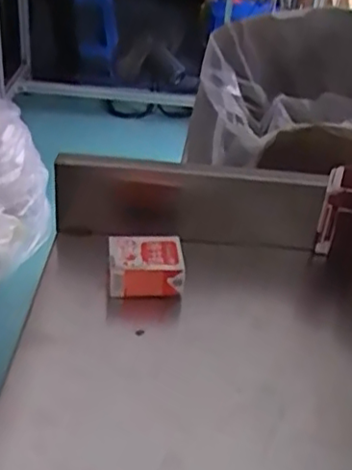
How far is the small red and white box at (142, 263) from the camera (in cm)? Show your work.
Edges: (109, 266), (185, 266)
Real size ≈ 8.9 cm
Apparent size = 185 − 109 = 76 px
Focal length ≈ 650 px
Distance = focal length × real size / apparent size = 650 × 8.9 / 76 = 76.1 cm
